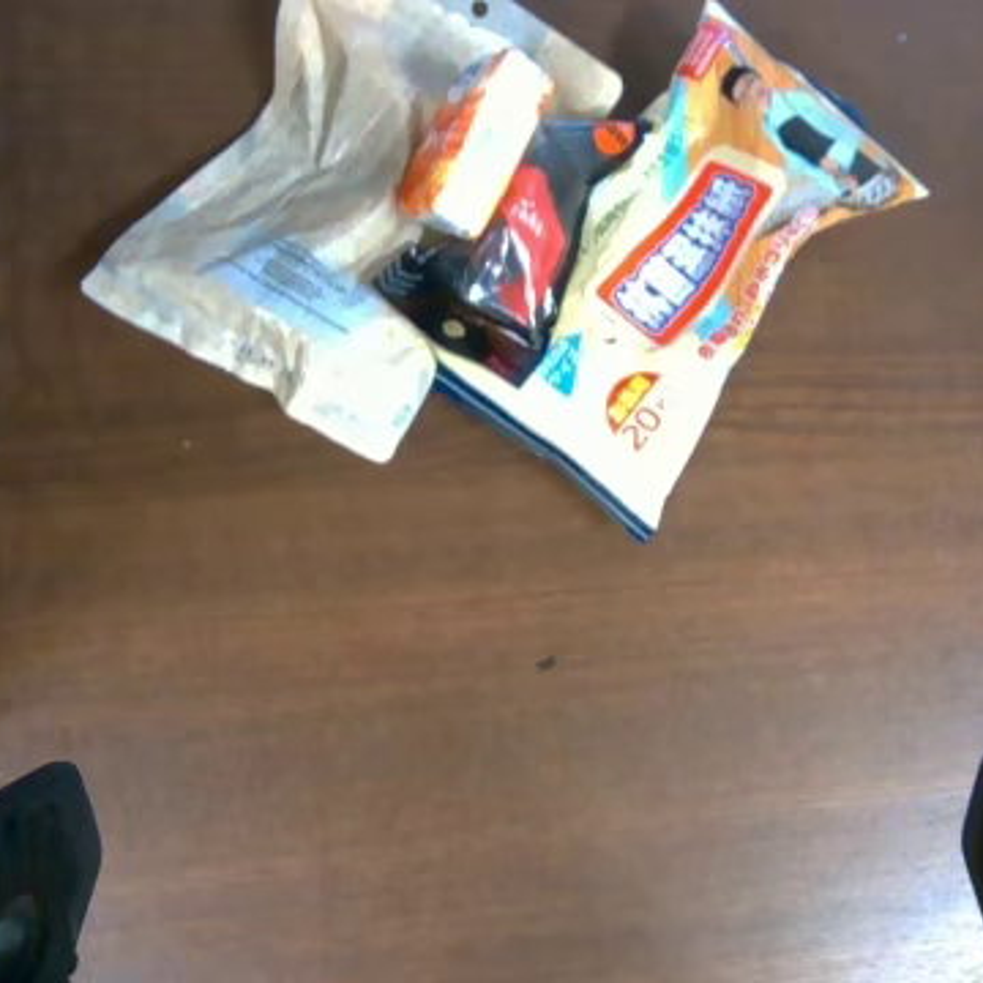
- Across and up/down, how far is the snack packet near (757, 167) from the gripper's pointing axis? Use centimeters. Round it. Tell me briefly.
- You'd move 10 cm right and 3 cm up.
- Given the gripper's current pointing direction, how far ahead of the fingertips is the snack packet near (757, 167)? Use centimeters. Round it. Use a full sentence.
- Only counting the approach direction, the snack packet near (757, 167) is forward of the fingertip plane by 34 cm.
